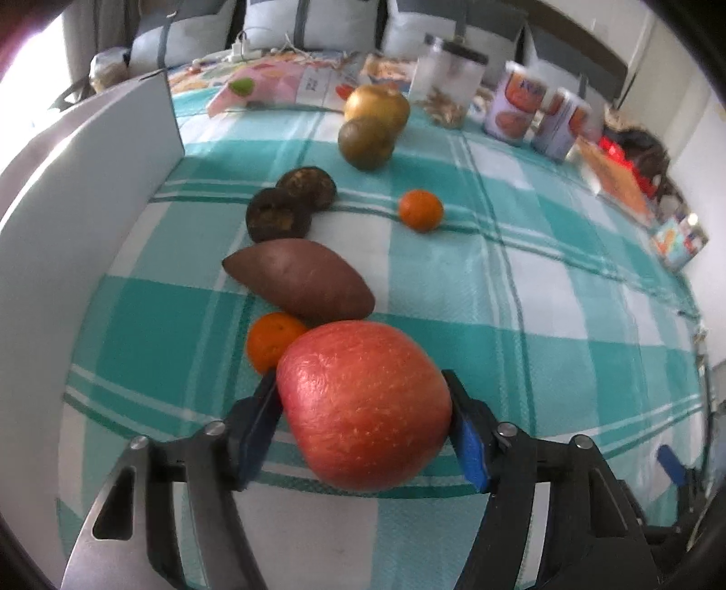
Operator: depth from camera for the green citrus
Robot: 19.6 centimetres
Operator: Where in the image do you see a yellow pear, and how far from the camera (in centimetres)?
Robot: (376, 106), 21.7 centimetres
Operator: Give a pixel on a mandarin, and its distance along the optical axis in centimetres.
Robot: (269, 344), 11.9 centimetres
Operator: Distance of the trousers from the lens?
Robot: No trousers in view, so I can't say.
